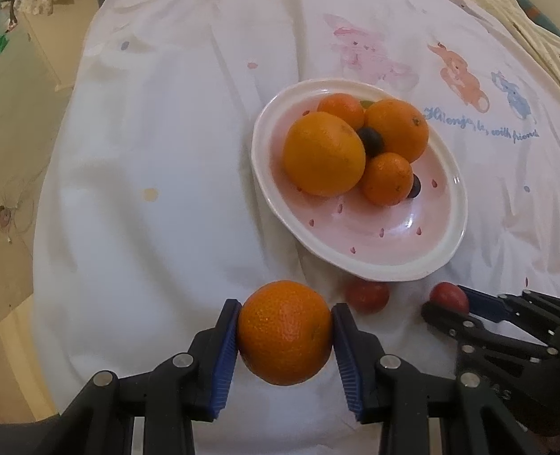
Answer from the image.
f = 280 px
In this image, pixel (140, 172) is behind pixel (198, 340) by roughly 81 mm.
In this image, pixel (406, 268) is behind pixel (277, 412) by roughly 34 mm.
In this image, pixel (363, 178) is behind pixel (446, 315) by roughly 46 mm.
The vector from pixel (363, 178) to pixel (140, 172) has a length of 163 mm.
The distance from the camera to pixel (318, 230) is 196 mm.
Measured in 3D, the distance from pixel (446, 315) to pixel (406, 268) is 46 mm.
